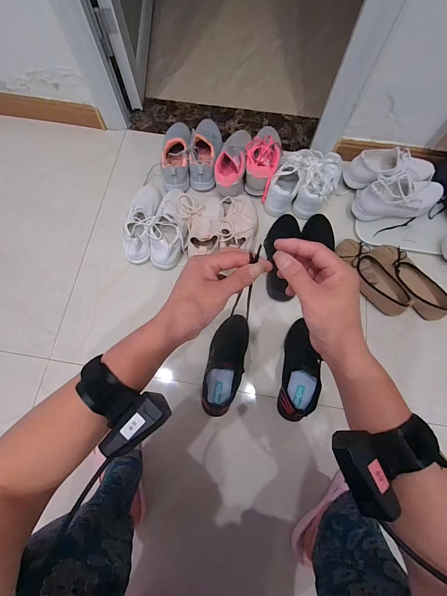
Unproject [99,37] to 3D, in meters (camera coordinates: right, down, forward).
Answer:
(-0.317, -0.666, 0.715)

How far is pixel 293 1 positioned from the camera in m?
1.187

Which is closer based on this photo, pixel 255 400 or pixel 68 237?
pixel 255 400

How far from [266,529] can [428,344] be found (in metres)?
0.594

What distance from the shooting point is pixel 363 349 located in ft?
0.865

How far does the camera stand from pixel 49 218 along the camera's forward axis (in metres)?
0.856

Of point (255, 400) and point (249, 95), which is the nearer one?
point (255, 400)

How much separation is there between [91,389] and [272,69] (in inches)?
50.53

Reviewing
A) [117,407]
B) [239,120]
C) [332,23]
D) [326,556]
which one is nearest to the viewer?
[117,407]

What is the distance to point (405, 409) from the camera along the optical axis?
0.846 ft

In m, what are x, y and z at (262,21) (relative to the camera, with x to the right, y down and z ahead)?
(0.159, -1.140, 1.157)

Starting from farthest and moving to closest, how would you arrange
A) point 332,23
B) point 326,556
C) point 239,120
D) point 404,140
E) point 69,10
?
1. point 332,23
2. point 239,120
3. point 404,140
4. point 69,10
5. point 326,556

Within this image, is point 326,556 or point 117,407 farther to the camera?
point 326,556

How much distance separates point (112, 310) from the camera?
30.26 inches

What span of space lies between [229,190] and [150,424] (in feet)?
2.348

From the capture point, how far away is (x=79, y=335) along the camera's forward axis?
745mm

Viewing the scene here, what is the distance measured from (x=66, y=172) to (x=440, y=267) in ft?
3.759

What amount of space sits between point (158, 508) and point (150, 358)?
555 mm

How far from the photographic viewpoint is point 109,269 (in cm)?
78.7

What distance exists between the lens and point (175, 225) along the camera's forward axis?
0.746 meters

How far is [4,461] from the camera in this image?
24.8 centimetres

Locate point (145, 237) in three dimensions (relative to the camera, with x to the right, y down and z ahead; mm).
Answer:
(-210, -161, 753)

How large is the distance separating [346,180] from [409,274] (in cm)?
33.1
